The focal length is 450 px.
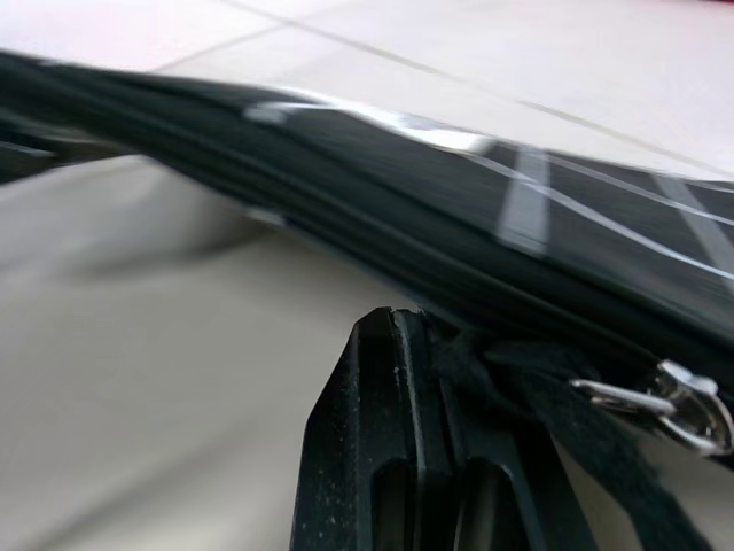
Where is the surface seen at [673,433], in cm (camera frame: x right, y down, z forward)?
(4.5, 2.3, 6.5)

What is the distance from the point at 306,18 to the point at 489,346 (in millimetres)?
309

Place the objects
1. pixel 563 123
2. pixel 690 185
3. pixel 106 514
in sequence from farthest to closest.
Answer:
1. pixel 563 123
2. pixel 690 185
3. pixel 106 514

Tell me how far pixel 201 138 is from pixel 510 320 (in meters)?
0.066

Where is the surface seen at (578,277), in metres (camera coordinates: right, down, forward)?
(0.034, 0.000, 0.070)

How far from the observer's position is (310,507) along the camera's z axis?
0.181 feet

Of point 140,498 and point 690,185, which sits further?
point 690,185

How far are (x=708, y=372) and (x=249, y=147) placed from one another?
0.277ft

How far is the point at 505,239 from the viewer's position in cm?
7.3

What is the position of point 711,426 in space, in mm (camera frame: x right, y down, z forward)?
(50, 22, 64)

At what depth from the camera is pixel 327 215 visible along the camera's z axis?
8.4 cm

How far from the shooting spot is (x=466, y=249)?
0.075 metres

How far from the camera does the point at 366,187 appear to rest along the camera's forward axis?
0.082 metres

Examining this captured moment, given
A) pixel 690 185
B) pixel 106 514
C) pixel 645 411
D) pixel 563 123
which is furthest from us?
pixel 563 123

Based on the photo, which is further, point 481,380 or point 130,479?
point 130,479

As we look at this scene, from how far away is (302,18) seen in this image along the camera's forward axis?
1.017 ft

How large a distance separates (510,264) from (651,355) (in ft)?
0.083

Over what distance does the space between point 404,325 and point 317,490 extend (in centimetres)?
3.0

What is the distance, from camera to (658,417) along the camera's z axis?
0.214ft

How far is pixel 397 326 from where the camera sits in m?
0.077

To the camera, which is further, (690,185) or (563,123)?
(563,123)

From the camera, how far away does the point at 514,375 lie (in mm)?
66

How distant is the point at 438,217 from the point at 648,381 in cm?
4.1
